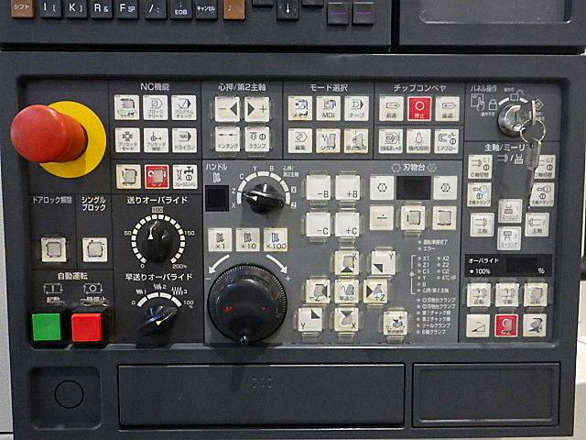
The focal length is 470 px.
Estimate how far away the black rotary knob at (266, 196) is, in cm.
36.7
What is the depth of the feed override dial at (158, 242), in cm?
36.9
